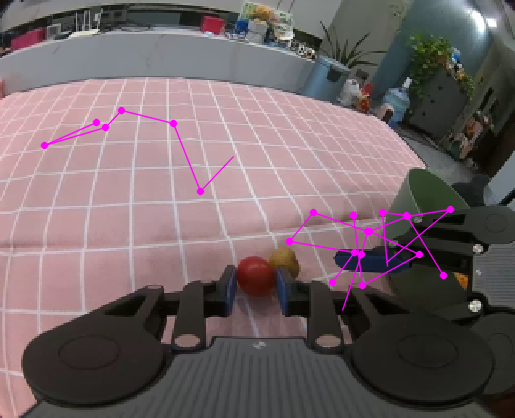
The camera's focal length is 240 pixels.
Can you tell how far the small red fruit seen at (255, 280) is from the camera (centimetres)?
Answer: 15.3 cm
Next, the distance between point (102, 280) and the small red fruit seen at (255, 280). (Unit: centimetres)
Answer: 10.9 cm
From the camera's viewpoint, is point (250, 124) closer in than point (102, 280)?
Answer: no
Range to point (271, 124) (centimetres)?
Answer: 34.8 cm
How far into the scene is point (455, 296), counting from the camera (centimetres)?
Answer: 13.5 cm
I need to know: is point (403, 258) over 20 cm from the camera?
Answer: no
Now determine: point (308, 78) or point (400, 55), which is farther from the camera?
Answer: point (400, 55)
